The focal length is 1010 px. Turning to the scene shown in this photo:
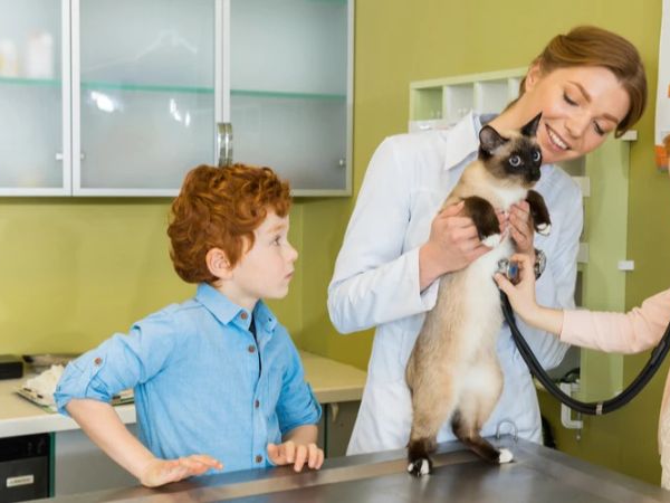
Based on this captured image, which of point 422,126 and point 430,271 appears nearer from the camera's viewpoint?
point 430,271

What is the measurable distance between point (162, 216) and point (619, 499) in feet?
7.22

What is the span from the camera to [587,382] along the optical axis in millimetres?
2157

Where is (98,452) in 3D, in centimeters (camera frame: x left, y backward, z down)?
(61, -262, 51)

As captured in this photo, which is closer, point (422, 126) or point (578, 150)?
point (578, 150)

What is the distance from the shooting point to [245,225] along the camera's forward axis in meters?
1.60

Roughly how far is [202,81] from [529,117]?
5.15ft

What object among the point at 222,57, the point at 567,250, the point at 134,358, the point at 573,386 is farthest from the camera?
the point at 222,57

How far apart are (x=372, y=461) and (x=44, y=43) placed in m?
1.78

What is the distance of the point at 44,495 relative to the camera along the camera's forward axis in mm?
2548

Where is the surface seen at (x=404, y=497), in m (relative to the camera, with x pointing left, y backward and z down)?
(-0.10, -1.39, 0.34)

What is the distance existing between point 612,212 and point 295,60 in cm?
133

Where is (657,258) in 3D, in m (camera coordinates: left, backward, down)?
(-0.66, -2.06, 0.01)

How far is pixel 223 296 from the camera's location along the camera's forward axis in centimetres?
164

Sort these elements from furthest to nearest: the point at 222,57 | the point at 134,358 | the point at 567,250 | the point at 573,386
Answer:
1. the point at 222,57
2. the point at 573,386
3. the point at 567,250
4. the point at 134,358

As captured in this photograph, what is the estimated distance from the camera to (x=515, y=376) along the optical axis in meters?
1.79

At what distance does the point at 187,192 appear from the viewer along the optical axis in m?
1.64

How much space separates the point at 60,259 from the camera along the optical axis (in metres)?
3.19

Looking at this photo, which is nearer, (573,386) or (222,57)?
(573,386)

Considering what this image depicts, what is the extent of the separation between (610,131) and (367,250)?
449mm

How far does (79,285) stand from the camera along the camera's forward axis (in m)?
3.22

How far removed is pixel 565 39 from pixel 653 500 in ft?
2.44

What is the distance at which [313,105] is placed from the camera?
316 centimetres
